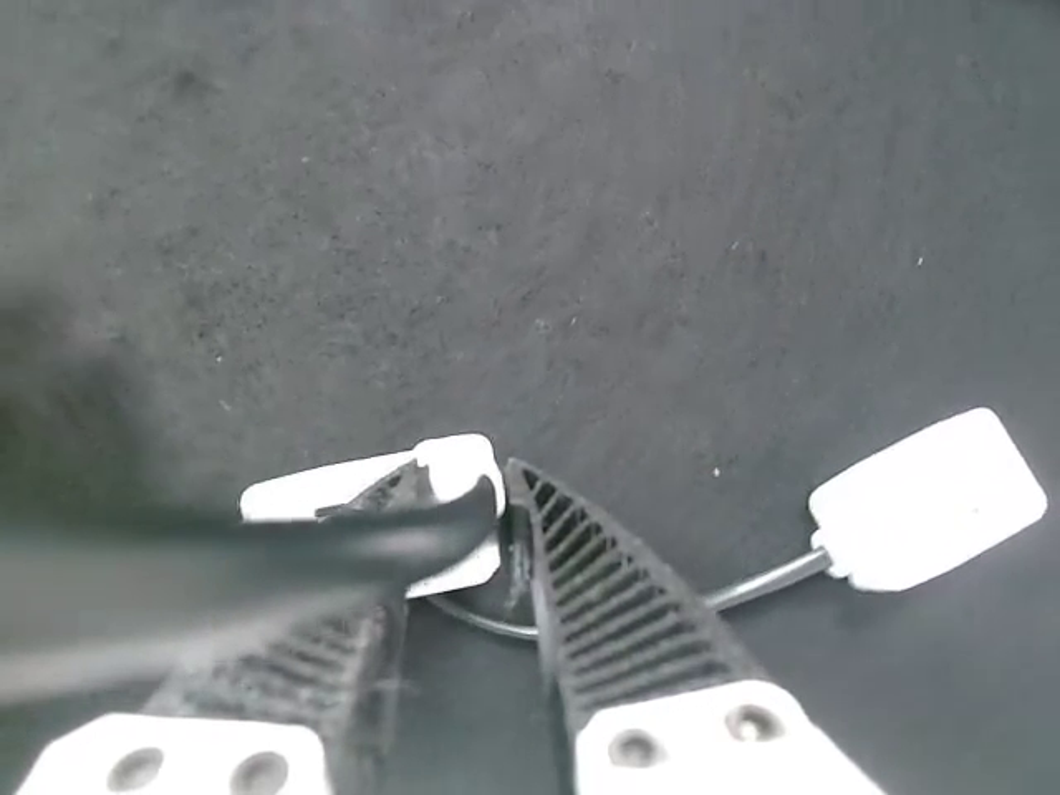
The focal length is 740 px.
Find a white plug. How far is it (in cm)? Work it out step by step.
Pixel: (948, 492)
Edge pixels: (830, 557), (1019, 454)
Apparent size = sqrt((1019 - 830)^2 + (557 - 454)^2) = 215 px
True size: about 5.8 cm
Distance = focal length * true size / apparent size = 740 * 5.8 / 215 = 20.0 cm
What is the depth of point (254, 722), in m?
0.078
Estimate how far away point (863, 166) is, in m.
0.229
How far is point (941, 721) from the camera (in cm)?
19.8
